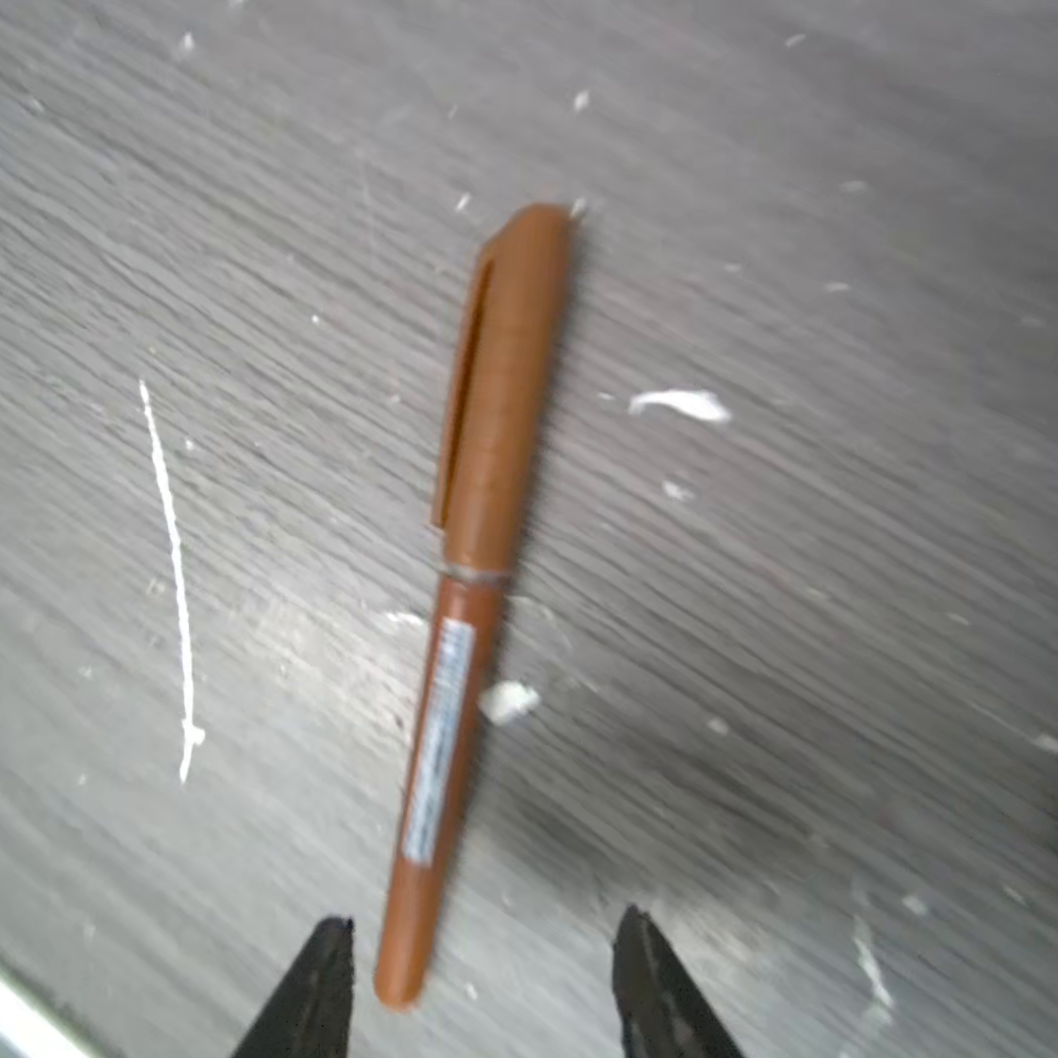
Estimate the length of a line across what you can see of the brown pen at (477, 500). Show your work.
Actual size ≈ 13.8 cm
Edge pixels: (384, 1003), (532, 205)
Apparent size = √((532 - 384)² + (1003 - 205)²) = 812 px
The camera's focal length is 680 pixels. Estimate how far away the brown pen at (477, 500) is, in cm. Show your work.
Depth = focal length × actual size / apparent size = 680 × 13.8 / 812 = 11.6 cm
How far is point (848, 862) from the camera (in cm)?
11.9
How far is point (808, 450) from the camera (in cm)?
11.6
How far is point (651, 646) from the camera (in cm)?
12.3
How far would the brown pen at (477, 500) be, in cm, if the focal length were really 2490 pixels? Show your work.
Depth = focal length × actual size / apparent size = 2490 × 13.8 / 812 = 42.3 cm
